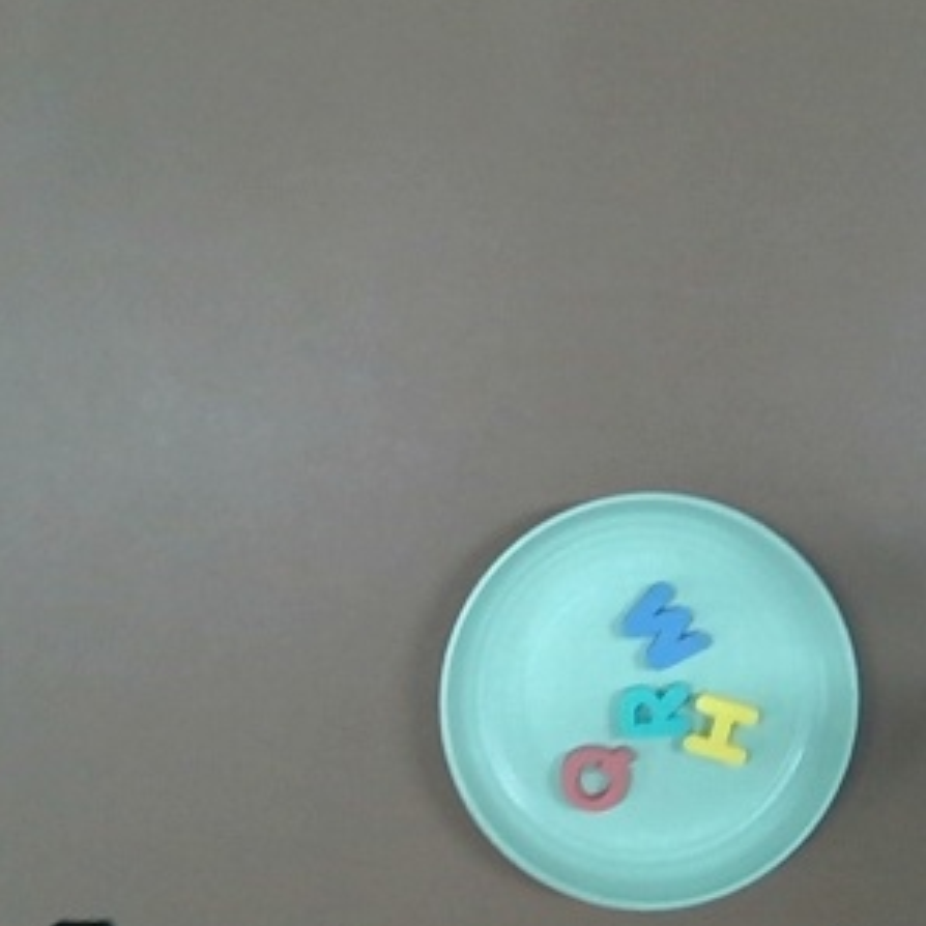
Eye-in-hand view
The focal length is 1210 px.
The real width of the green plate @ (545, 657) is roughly 19.7 cm.
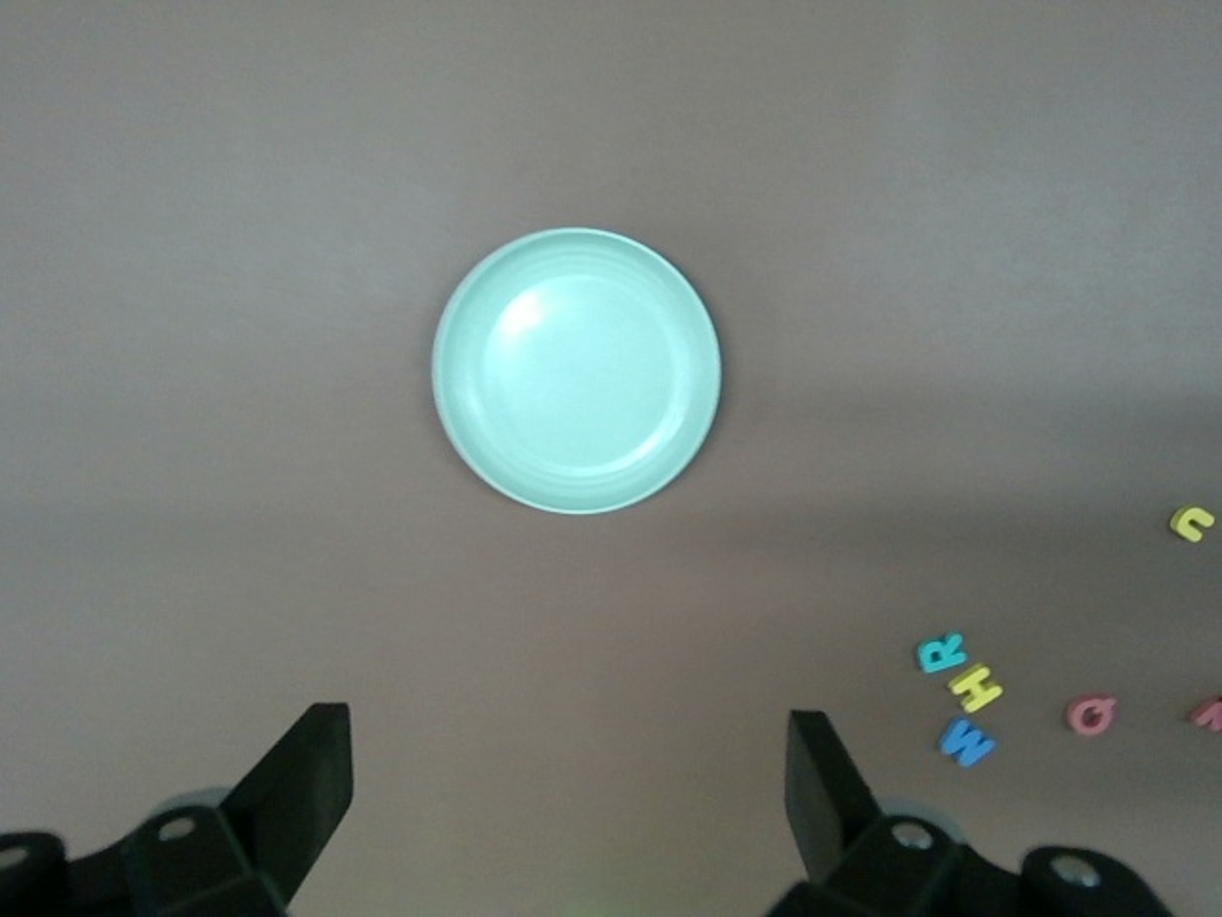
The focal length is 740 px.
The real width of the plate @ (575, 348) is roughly 19.9 cm.
